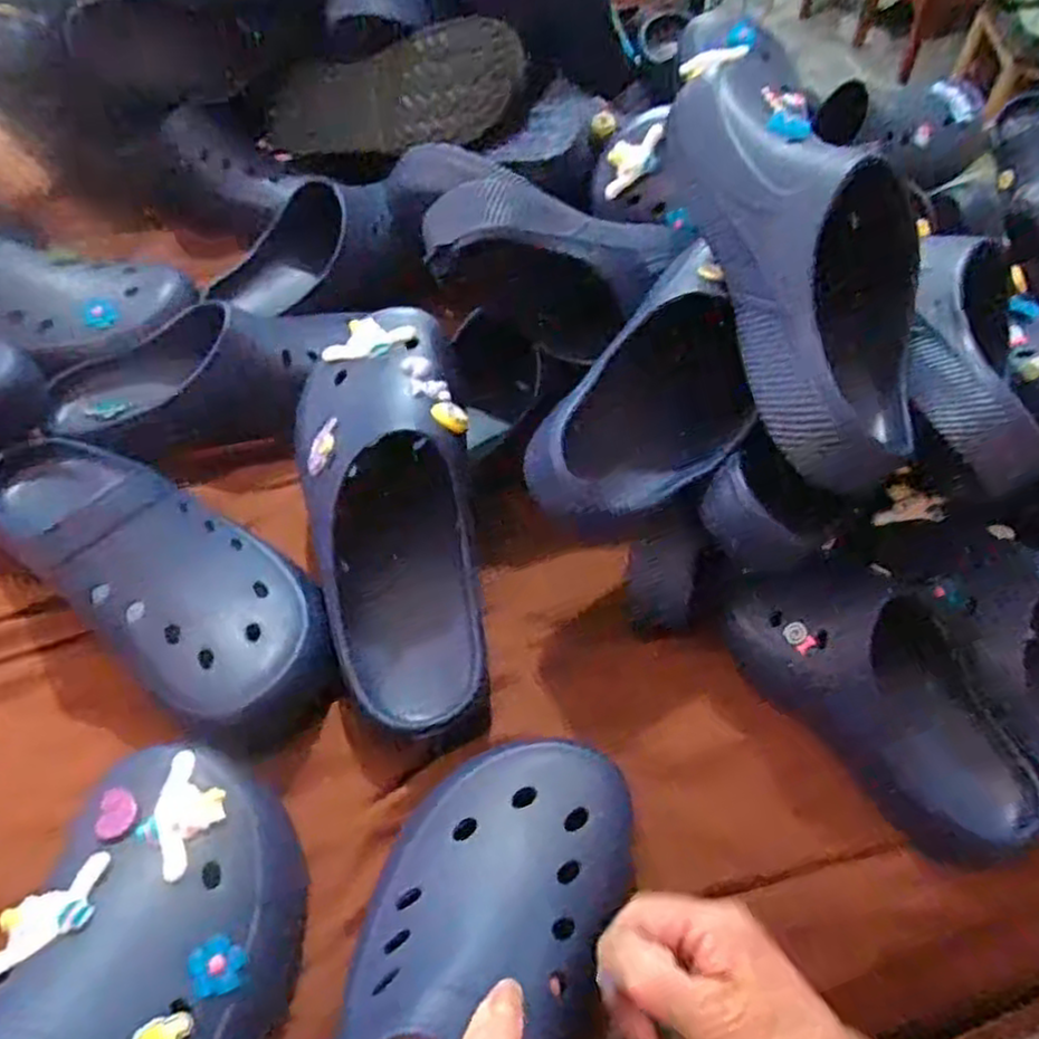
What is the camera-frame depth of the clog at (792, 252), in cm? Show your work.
Edges: (722, 68), (885, 482)
Real size parallel to the image plane ~ 25.3 cm
Apparent size = sqrt((885 - 722)**2 + (482 - 68)**2) = 445 px
Focal length ~ 790 px
Depth = focal length * real size / apparent size = 790 * 25.3 / 445 = 44.9 cm
